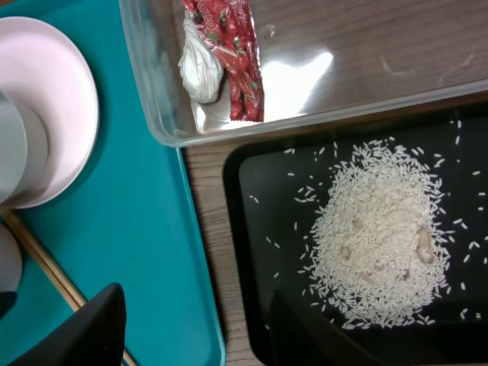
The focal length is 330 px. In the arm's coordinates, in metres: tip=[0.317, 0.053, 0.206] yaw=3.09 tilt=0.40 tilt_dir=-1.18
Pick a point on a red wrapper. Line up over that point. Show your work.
Red wrapper: at (223, 20)
Where the gripper would land: (238, 205)
Error right in the picture: about -0.013 m
Error up in the picture: about 0.153 m
Picture right, in the arm's axes = (cos(yaw), sin(yaw)) = (cos(3.09), sin(3.09)) = (-0.999, 0.052)
Picture up, in the arm's axes = (-sin(yaw), cos(yaw)) = (-0.052, -0.999)
Move = error right * picture right + error up * picture up = -0.013 * (-0.999, 0.052) + 0.153 * (-0.052, -0.999) = (0.005, -0.154) m
New position = tip + move = (0.317, 0.053) + (0.005, -0.154) = (0.322, -0.101) m
Length of the move = sqrt(0.005^2 + (-0.154)^2) = 0.154 m
Already lined up (within 0.02 m)? 0.154 >= 0.02, so no
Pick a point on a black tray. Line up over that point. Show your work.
Black tray: at (455, 341)
Where the gripper would land: (238, 205)
Error right in the picture: about 0.179 m
Error up in the picture: about -0.105 m
Picture right, in the arm's axes = (cos(yaw), sin(yaw)) = (cos(3.09), sin(3.09)) = (-0.999, 0.052)
Picture up, in the arm's axes = (-sin(yaw), cos(yaw)) = (-0.052, -0.999)
Move = error right * picture right + error up * picture up = 0.179 * (-0.999, 0.052) + (-0.105) * (-0.052, -0.999) = (-0.173, 0.114) m
New position = tip + move = (0.317, 0.053) + (-0.173, 0.114) = (0.144, 0.167) m
Length of the move = sqrt((-0.173)^2 + 0.114^2) = 0.207 m
Already lined up (within 0.02 m)? 0.207 >= 0.02, so no
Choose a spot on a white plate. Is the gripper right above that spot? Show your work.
White plate: at (17, 54)
Where the gripper would land: (238, 205)
Error right in the picture: about -0.225 m
Error up in the picture: about 0.147 m
Picture right, in the arm's axes = (cos(yaw), sin(yaw)) = (cos(3.09), sin(3.09)) = (-0.999, 0.052)
Picture up, in the arm's axes = (-sin(yaw), cos(yaw)) = (-0.052, -0.999)
Move = error right * picture right + error up * picture up = -0.225 * (-0.999, 0.052) + 0.147 * (-0.052, -0.999) = (0.217, -0.159) m
New position = tip + move = (0.317, 0.053) + (0.217, -0.159) = (0.534, -0.106) m
Length of the move = sqrt(0.217^2 + (-0.159)^2) = 0.269 m
Lined up (within 0.02 m)? 0.269 >= 0.02, so no
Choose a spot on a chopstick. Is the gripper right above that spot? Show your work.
Chopstick: at (55, 275)
Where the gripper would land: (238, 205)
Error right in the picture: about -0.187 m
Error up in the picture: about -0.080 m
Picture right, in the arm's axes = (cos(yaw), sin(yaw)) = (cos(3.09), sin(3.09)) = (-0.999, 0.052)
Picture up, in the arm's axes = (-sin(yaw), cos(yaw)) = (-0.052, -0.999)
Move = error right * picture right + error up * picture up = -0.187 * (-0.999, 0.052) + (-0.080) * (-0.052, -0.999) = (0.191, 0.070) m
New position = tip + move = (0.317, 0.053) + (0.191, 0.070) = (0.508, 0.123) m
Length of the move = sqrt(0.191^2 + 0.070^2) = 0.203 m
Lined up (within 0.02 m)? 0.203 >= 0.02, so no
